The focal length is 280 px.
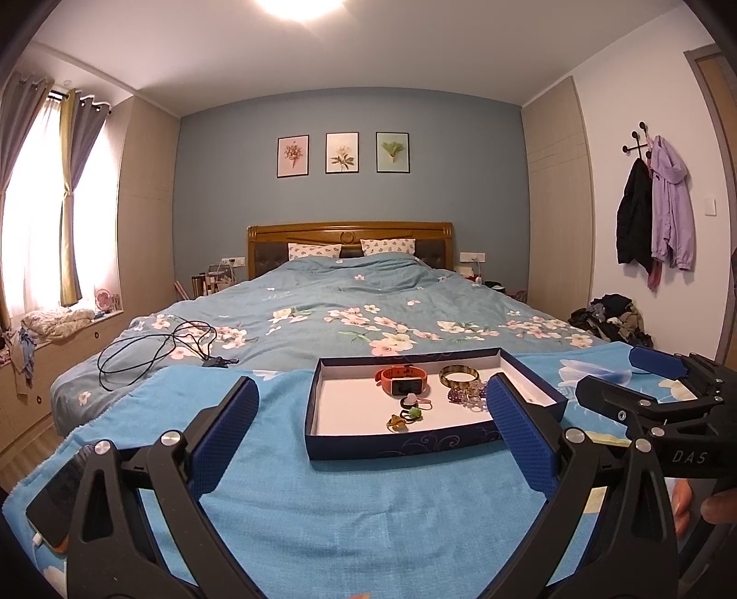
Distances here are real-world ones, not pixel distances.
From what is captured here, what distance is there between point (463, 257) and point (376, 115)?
155.5 centimetres

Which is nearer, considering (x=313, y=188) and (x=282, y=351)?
(x=282, y=351)

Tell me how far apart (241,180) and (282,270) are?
3.572ft

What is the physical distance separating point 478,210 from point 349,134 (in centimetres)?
137.2

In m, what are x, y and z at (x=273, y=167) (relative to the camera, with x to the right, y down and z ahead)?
(-0.900, -1.182, 2.301)

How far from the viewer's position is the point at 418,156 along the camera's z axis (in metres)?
2.321

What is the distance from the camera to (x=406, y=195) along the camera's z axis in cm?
238.9

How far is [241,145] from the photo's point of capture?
2.236m

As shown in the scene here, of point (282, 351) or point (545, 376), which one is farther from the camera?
point (282, 351)

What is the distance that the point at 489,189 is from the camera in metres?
2.389

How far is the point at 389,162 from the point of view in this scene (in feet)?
7.636

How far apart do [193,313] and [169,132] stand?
2.374m

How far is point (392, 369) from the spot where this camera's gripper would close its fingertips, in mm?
291

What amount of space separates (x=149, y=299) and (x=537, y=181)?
150.47 inches

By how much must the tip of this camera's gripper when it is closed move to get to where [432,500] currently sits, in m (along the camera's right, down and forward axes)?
(0.051, 0.136, 0.058)

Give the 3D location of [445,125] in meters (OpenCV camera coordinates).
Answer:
(0.698, -1.619, 2.264)

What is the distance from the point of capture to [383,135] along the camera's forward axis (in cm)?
227.3

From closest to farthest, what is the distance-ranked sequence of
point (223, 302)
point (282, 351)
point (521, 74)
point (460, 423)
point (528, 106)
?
point (460, 423) → point (282, 351) → point (223, 302) → point (521, 74) → point (528, 106)

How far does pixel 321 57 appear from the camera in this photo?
1.628 meters

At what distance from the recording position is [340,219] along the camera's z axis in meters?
2.413

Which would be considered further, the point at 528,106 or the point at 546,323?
the point at 528,106

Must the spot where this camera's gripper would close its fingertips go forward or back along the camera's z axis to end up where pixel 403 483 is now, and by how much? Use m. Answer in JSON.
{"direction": "forward", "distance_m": 0.081}

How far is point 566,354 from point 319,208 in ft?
7.524

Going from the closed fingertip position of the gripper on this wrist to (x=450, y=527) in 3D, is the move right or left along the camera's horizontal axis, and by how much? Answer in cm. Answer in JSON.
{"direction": "right", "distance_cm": 6.1}

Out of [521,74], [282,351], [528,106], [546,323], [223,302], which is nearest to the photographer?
[282,351]

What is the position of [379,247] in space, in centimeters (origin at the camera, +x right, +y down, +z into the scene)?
(6.4, -39.2, 223.2)

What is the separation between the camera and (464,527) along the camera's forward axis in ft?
0.507
